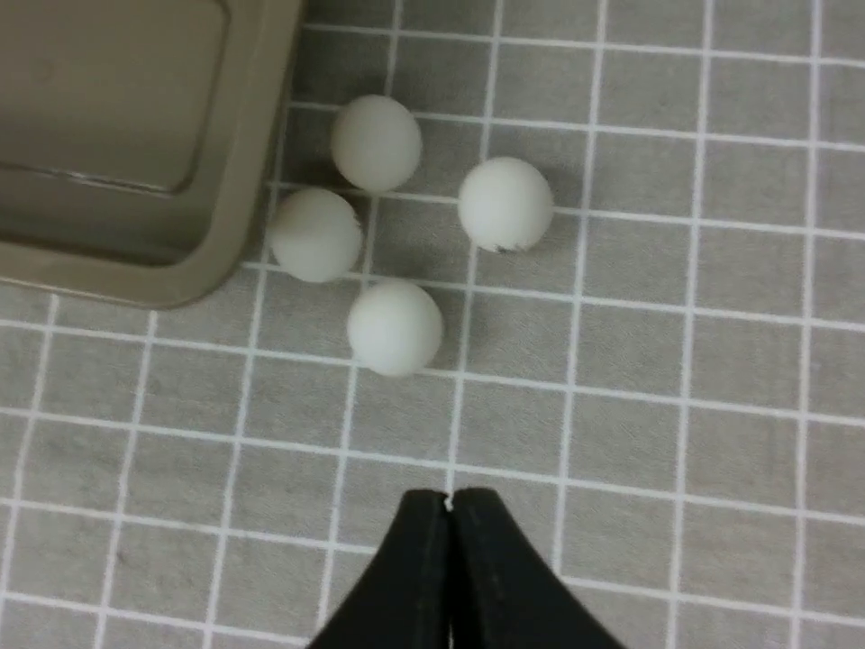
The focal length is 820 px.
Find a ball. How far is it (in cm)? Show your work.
Pixel: (377, 142)
Opposite edges: (376, 95), (376, 192)
Apparent size = 192 − 95 = 97 px
Real size ≈ 4.0 cm
Depth = focal length × real size ÷ apparent size = 820 × 4.0 ÷ 97 = 33.8 cm
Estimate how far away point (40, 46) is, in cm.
40.6
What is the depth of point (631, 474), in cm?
34.7
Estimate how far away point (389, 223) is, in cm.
37.6
